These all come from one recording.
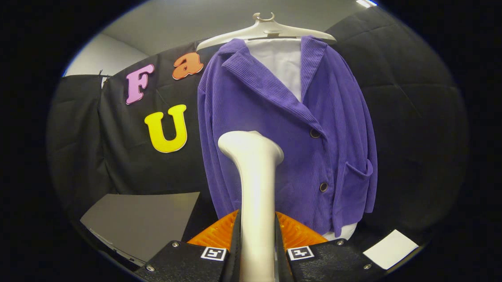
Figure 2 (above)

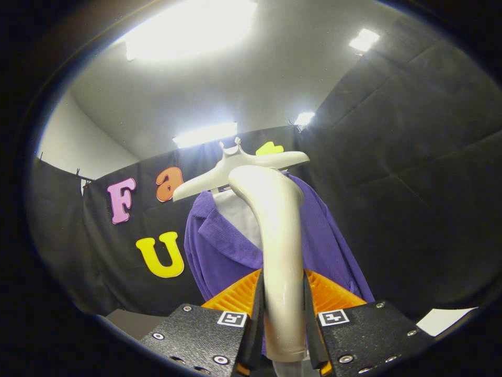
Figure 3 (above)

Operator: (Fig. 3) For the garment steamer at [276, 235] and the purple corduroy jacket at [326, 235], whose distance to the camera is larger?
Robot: the purple corduroy jacket
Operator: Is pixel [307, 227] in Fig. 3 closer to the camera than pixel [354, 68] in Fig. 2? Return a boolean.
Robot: true
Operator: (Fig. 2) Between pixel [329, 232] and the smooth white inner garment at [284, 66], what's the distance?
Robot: 452 millimeters
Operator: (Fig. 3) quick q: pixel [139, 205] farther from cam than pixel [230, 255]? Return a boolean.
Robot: true
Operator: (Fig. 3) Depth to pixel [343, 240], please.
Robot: 345 millimeters
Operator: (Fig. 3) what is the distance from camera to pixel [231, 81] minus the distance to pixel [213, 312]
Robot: 1704 millimeters
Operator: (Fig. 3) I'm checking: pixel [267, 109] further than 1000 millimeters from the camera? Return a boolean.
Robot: true
